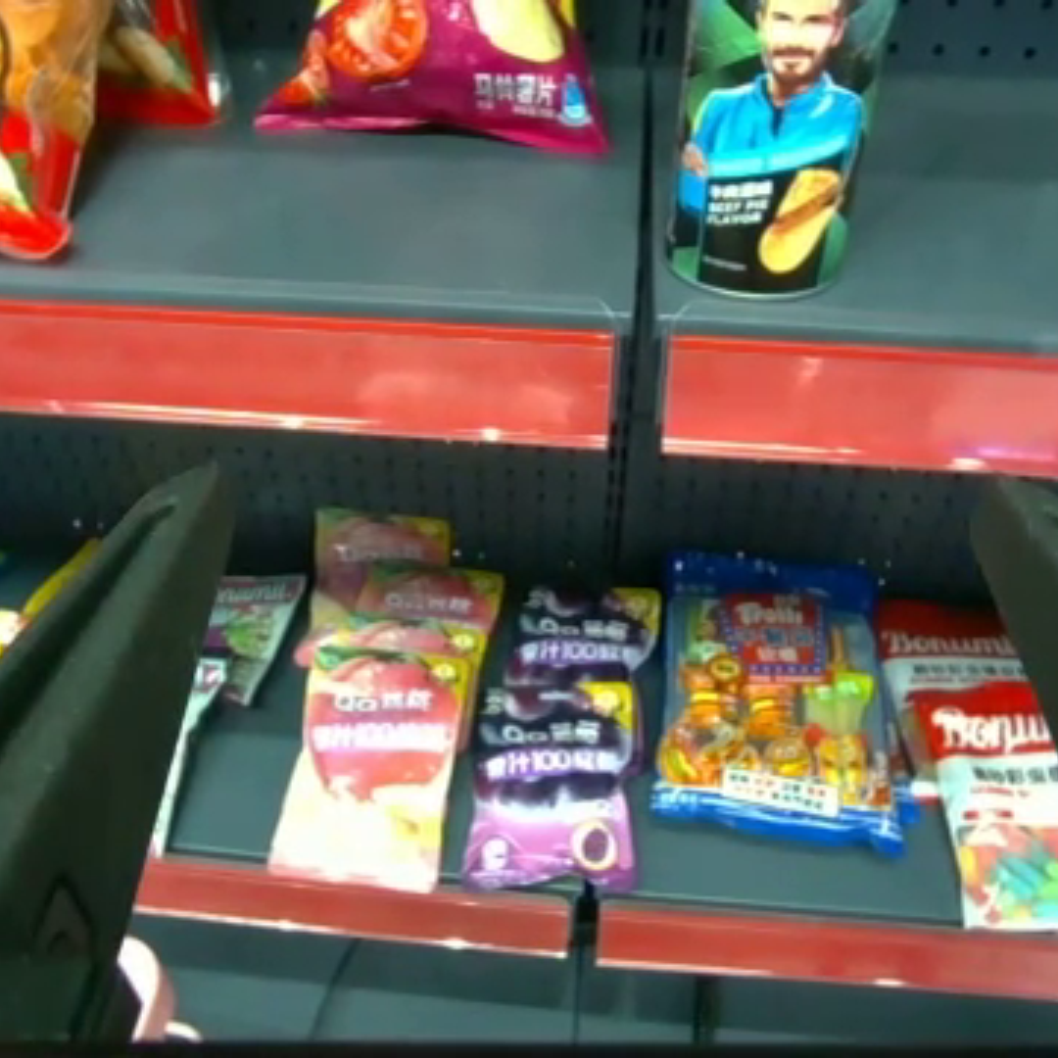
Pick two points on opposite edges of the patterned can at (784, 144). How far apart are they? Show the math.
True span ≈ 5.8 cm
Opposite edges: (684, 132), (859, 153)
Span in pixels = sqrt((859 - 684)^2 + (153 - 132)^2) = 176 px
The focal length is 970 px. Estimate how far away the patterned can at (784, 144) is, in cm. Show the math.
Depth = focal length * true span / span in pixels = 970 * 5.8 / 176 = 32.0 cm
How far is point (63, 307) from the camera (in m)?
0.347
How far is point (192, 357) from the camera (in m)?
0.343
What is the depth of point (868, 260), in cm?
36.7
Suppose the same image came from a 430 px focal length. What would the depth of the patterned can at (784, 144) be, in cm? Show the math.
Depth = focal length * true span / span in pixels = 430 * 5.8 / 176 = 14.2 cm
